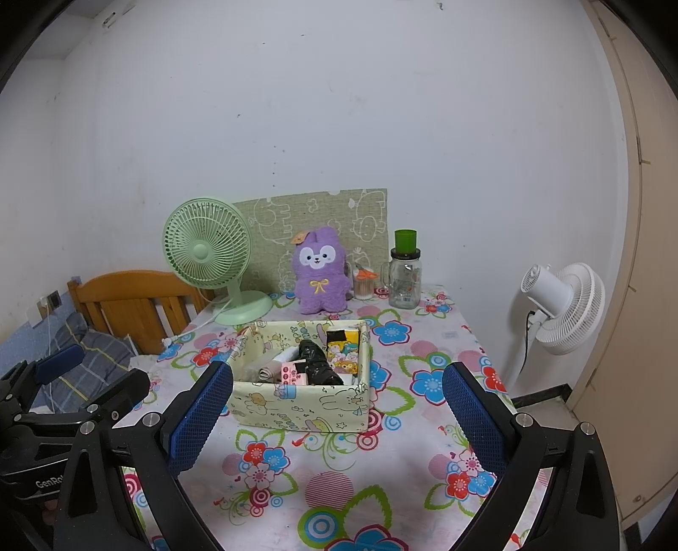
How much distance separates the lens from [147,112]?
0.537 meters

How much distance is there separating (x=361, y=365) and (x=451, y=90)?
0.727m

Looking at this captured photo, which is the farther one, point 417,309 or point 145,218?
point 145,218

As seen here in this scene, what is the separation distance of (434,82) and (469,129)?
0.535 feet

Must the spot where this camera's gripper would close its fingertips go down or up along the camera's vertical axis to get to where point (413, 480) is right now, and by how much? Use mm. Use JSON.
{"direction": "down", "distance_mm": 193}

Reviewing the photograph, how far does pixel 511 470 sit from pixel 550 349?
778mm

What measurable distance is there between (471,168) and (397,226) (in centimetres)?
27.7

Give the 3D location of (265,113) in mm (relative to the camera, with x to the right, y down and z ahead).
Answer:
(-195, -477, 568)

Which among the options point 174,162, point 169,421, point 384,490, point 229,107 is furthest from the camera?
point 174,162

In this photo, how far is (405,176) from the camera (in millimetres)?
628

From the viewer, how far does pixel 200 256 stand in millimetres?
501

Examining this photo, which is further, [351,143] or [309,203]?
[309,203]

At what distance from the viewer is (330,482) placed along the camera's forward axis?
0.255 metres

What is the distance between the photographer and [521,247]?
0.673m

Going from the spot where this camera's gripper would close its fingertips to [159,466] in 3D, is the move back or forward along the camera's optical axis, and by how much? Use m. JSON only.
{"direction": "back", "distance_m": 0.084}

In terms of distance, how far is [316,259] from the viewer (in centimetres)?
63.9

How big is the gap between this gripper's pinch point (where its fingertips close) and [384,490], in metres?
0.234

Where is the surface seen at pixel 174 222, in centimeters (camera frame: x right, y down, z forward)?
(-35.6, -14.8, 47.7)

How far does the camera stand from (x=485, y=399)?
7.8 cm

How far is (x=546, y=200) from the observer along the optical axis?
600 mm

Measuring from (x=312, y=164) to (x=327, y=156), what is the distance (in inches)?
1.76

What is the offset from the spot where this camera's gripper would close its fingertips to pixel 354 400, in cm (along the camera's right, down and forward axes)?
(1.9, 9.3, 15.9)

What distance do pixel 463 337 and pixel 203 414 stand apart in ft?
1.719

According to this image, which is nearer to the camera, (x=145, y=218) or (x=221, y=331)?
(x=221, y=331)

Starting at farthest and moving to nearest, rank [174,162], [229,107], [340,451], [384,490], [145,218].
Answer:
[145,218]
[174,162]
[229,107]
[340,451]
[384,490]

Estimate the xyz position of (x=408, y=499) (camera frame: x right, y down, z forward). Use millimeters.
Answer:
(82, 241, 221)

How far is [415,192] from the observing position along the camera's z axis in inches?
25.33
